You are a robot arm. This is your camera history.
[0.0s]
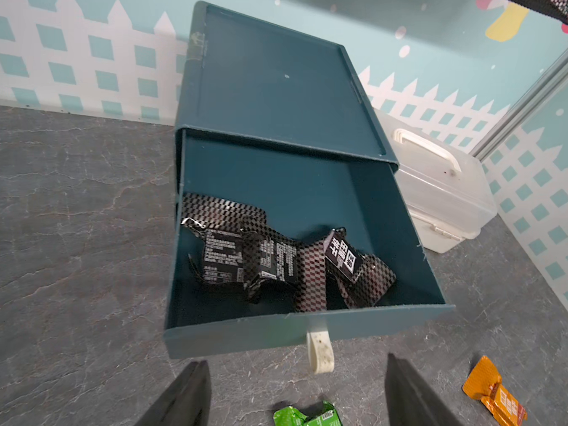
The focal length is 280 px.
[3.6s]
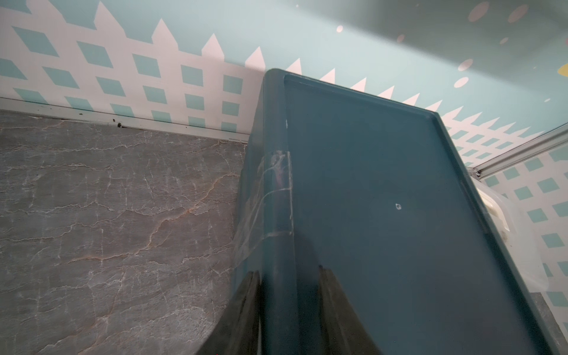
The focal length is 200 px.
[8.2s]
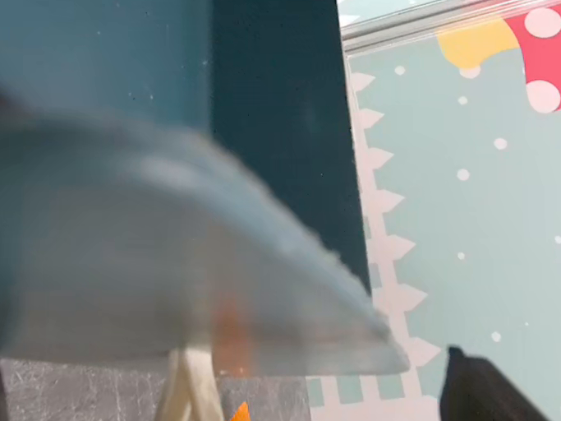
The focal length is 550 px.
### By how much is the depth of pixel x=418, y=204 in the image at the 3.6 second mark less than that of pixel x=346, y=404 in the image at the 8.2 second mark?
610 millimeters.

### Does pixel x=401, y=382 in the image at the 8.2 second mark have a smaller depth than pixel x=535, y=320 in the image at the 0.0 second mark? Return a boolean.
False

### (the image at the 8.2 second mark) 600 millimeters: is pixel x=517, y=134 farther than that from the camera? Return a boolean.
True

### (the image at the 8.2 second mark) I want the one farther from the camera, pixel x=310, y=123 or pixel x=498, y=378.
Pixel x=310, y=123.

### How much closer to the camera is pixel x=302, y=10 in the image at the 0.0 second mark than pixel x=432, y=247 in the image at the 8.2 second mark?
319 millimeters.

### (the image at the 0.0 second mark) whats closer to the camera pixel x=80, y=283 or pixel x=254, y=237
Pixel x=254, y=237.

